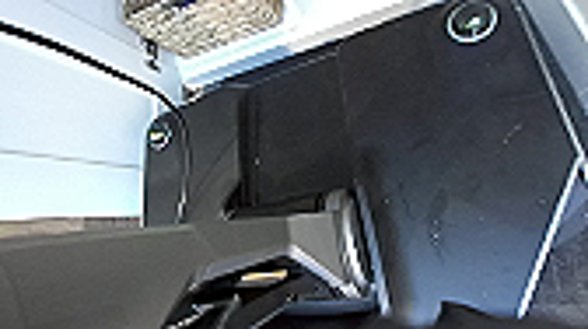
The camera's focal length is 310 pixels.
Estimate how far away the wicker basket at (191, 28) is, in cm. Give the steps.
True size ≈ 29.1 cm
Edges: (134, 28), (264, 28)
Apparent size = 264 - 134 = 130 px
Distance = focal length * true size / apparent size = 310 * 29.1 / 130 = 69.4 cm
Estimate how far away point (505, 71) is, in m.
0.360
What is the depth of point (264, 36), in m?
0.755
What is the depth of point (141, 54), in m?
0.731
